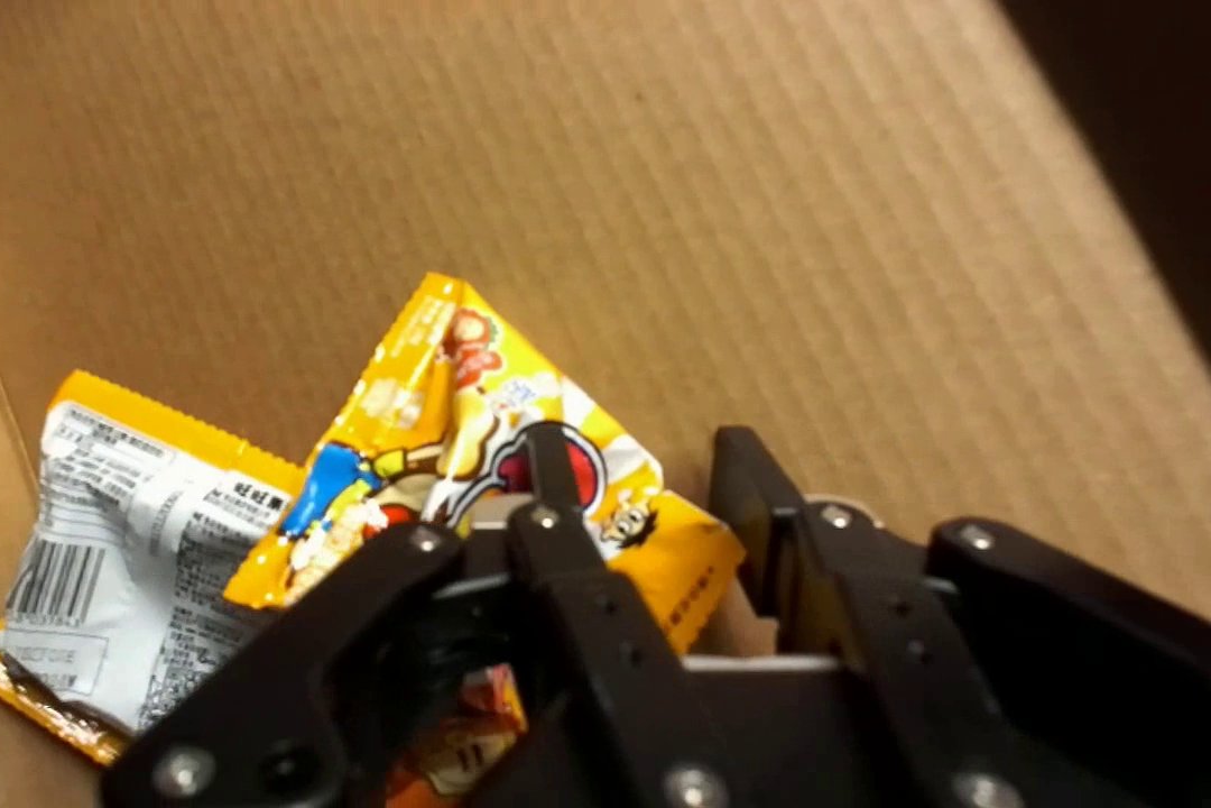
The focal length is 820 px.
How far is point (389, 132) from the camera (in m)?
0.21
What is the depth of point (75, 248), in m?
0.25
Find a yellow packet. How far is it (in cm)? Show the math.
Location: (166, 495)
Edge pixels: (69, 742), (196, 420)
Apparent size = sqrt((196 - 69)^2 + (742 - 420)^2) = 346 px
Physical size: about 9.0 cm
Depth = focal length * physical size / apparent size = 820 * 9.0 / 346 = 21.3 cm
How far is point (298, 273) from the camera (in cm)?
22.4
